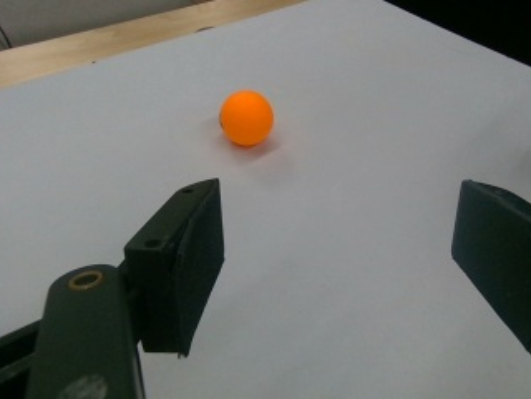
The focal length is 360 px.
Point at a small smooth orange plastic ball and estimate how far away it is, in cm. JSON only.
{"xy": [246, 118], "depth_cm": 25.7}
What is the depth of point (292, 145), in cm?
28.7
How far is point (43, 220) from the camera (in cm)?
21.5
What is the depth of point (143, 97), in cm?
30.5
